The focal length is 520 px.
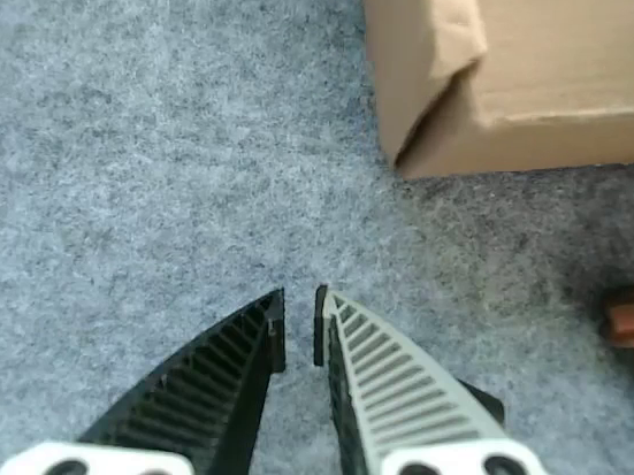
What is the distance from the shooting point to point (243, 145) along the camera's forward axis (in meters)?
0.126

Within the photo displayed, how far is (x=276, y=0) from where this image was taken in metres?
0.128

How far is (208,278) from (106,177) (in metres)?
0.035

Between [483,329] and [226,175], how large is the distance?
7.2 centimetres

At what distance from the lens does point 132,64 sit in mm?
126

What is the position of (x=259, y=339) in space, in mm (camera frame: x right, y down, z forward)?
(-12, 21, 107)

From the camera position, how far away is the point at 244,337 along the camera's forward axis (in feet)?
0.351

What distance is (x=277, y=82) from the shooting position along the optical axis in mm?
127

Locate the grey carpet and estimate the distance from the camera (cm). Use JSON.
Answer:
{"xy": [116, 123], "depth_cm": 12.5}

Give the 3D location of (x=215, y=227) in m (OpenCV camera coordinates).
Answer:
(-0.025, -0.002, 0.125)

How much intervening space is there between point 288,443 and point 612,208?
0.096 meters

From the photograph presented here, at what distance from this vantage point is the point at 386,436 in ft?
0.282

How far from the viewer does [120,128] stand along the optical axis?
0.125 meters

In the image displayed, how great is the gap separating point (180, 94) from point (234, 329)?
0.194ft

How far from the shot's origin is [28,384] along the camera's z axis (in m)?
0.124
